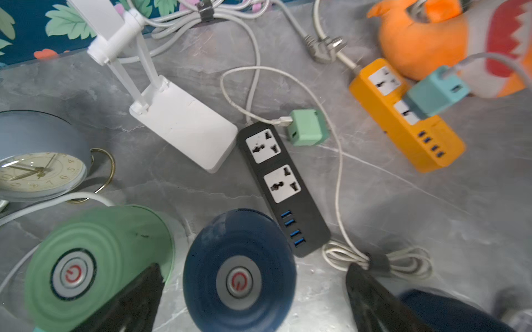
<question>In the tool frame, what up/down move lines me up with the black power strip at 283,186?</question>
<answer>down: 3.1 cm</answer>
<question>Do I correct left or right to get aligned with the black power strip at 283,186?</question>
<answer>right</answer>
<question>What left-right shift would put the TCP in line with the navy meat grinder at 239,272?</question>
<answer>left: 1.2 cm</answer>
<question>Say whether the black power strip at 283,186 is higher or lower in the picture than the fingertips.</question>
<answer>higher</answer>
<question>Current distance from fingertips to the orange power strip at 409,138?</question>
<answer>26.6 cm</answer>
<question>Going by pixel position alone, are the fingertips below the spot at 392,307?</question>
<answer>no</answer>
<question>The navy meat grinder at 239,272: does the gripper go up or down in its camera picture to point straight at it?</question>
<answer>down</answer>
